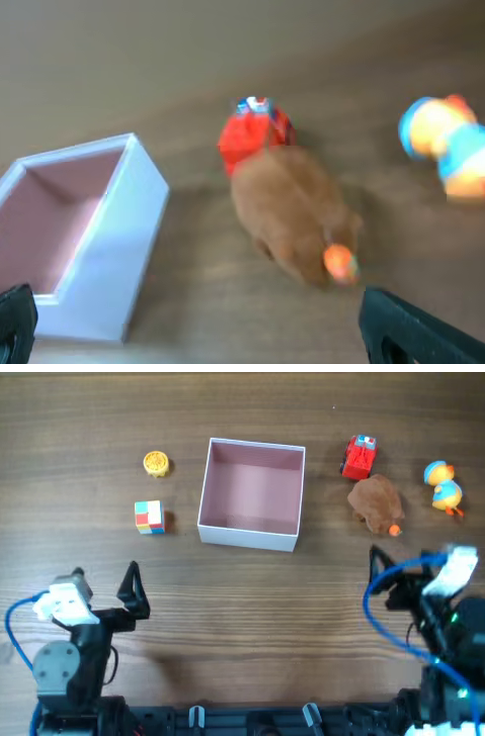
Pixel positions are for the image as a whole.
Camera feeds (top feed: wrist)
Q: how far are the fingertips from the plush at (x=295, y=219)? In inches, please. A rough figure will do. 6
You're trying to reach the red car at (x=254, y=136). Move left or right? right
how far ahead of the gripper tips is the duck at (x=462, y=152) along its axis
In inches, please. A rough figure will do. 6
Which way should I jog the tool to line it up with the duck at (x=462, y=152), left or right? right
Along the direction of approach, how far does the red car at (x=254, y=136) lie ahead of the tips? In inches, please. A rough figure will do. 9
